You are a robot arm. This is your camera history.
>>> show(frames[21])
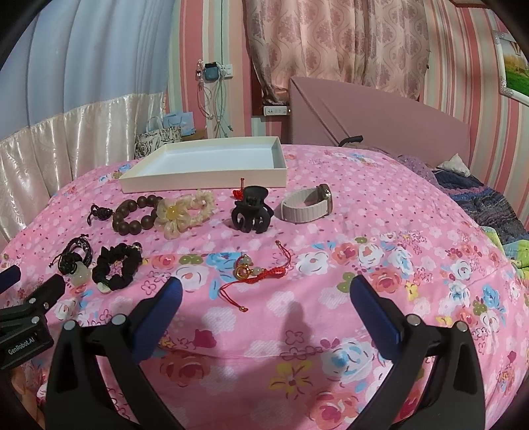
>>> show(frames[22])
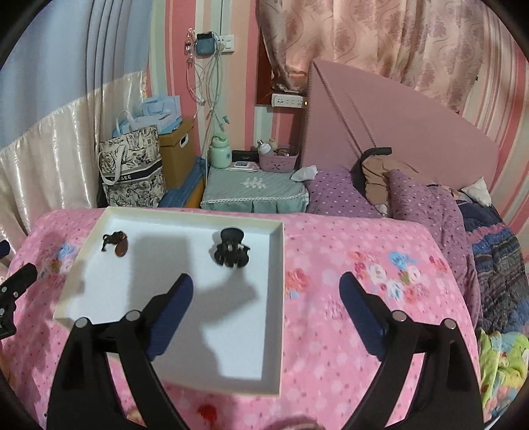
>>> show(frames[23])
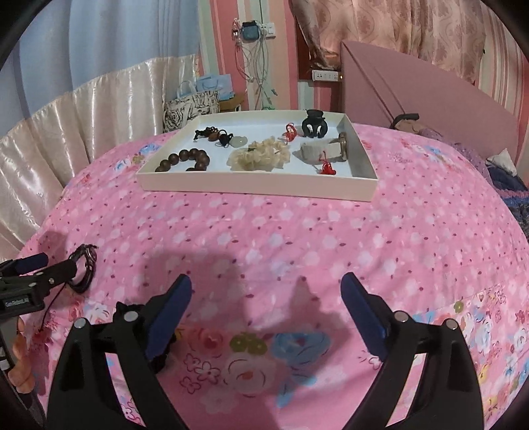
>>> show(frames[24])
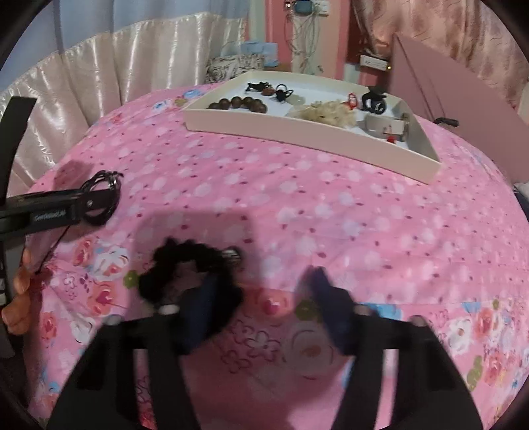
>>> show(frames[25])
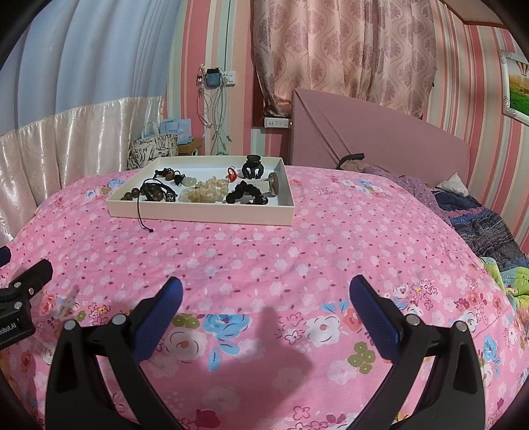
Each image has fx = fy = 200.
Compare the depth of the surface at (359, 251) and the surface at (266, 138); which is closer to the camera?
the surface at (359, 251)
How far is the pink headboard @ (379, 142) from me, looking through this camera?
1156 mm
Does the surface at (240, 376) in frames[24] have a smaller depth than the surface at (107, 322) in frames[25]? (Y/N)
Y
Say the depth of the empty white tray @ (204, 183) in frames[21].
342 mm
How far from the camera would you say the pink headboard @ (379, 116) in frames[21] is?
1121 mm
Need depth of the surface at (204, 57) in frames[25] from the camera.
900 mm
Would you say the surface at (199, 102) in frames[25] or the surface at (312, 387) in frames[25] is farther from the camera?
the surface at (199, 102) in frames[25]
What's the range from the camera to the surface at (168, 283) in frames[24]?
121 mm
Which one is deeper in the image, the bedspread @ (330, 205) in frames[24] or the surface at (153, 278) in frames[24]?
the bedspread @ (330, 205) in frames[24]
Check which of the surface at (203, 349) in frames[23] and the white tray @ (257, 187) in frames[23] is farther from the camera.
the white tray @ (257, 187) in frames[23]
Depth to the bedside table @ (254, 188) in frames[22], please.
908 mm
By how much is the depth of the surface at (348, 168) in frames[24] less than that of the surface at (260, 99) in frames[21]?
939 mm
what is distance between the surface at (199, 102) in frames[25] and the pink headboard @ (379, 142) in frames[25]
1201 mm
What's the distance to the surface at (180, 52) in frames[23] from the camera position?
767 mm
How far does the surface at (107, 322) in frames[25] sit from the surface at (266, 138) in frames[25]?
1253 mm
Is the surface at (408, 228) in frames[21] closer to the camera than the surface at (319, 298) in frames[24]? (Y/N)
N
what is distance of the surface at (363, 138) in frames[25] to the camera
1137 mm
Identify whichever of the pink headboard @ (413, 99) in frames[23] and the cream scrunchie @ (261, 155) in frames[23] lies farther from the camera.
the pink headboard
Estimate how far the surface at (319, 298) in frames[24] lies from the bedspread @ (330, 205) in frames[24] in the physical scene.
91 mm
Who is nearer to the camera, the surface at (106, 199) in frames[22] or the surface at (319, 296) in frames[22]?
the surface at (319, 296) in frames[22]
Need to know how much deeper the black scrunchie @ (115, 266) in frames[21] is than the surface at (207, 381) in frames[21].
86 mm
